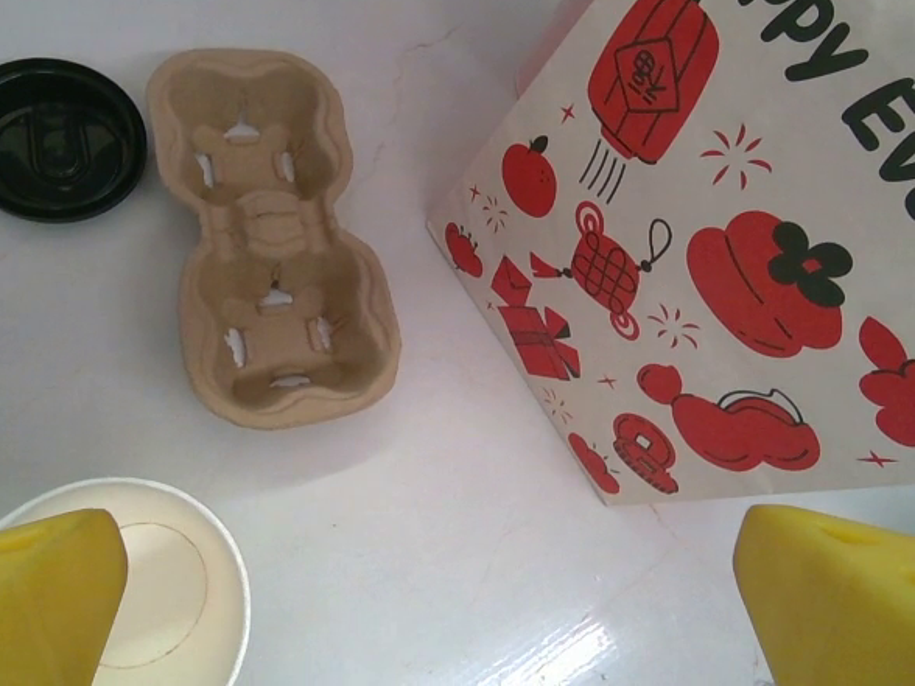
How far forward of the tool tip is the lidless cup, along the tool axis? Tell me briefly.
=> Still 12cm.
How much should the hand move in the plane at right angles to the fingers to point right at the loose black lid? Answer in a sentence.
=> Shift it 20cm to the left and 1cm up.
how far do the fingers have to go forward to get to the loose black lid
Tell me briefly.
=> About 26cm along the axis.
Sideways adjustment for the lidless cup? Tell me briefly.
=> From here, 12cm to the left.
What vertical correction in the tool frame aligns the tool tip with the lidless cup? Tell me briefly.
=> Roughly 16cm down.
